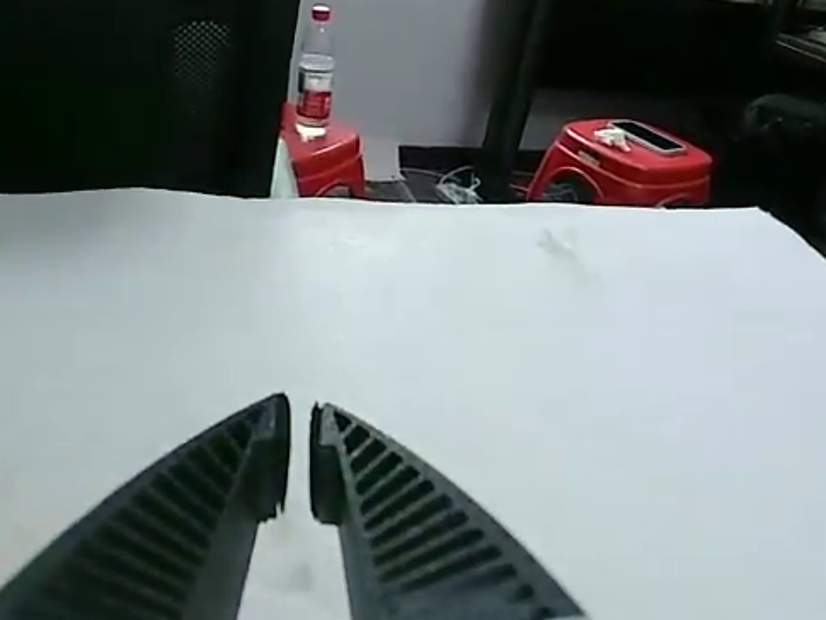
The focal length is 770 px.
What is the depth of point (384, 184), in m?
2.068
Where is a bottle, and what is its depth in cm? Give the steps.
Pixel: (315, 58)
Opposite edges: (313, 137), (319, 6)
Apparent span = √((319 − 313)² + (137 − 6)²) = 131 px
Real span ≈ 21.9 cm
Depth = focal length × real span ÷ apparent span = 770 × 21.9 ÷ 131 = 128.7 cm
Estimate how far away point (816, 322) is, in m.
0.442
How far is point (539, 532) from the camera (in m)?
0.284
